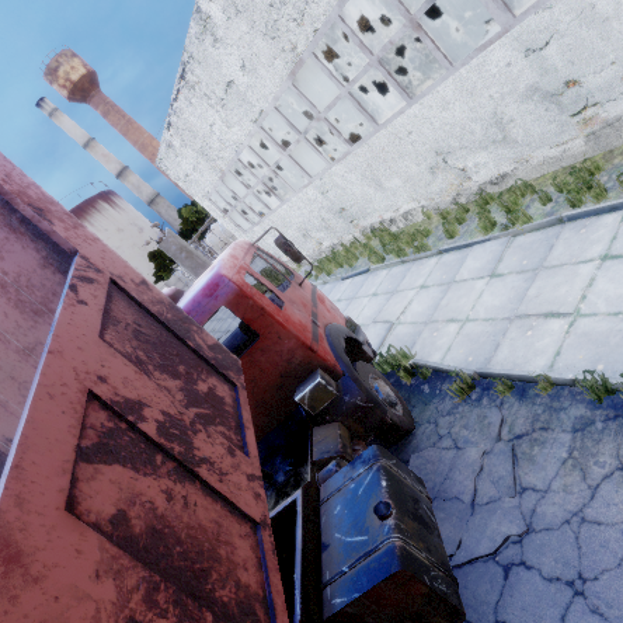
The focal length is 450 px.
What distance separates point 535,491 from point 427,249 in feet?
22.1

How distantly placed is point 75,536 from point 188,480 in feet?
2.43

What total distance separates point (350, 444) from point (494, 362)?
8.07ft

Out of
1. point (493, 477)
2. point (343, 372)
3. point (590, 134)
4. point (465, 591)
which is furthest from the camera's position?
point (590, 134)

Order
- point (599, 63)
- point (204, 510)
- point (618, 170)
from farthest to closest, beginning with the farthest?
point (618, 170) → point (599, 63) → point (204, 510)

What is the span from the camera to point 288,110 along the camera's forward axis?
78.8 ft

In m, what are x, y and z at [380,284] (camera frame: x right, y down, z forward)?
(1.81, -0.73, 11.66)

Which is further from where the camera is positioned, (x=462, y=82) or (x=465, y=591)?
(x=462, y=82)

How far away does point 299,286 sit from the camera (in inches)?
274

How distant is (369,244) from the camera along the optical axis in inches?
532

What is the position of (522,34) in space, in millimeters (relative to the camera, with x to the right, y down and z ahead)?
(3397, -4462, 7033)

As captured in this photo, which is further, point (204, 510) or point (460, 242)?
point (460, 242)

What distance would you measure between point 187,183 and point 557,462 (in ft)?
64.5

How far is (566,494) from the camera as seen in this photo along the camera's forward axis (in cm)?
440

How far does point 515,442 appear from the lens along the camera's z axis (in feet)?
17.2

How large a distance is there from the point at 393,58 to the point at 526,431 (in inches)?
648

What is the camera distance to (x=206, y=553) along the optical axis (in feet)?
7.51

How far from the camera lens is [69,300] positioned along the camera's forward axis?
2.76 m

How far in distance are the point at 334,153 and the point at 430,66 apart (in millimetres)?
7190

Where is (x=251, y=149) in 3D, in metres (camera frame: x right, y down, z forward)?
(-2.01, -5.51, 15.00)

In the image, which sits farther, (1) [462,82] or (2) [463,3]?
(2) [463,3]

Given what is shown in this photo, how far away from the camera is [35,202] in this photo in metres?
3.20

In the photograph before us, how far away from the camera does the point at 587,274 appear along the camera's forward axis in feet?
20.1
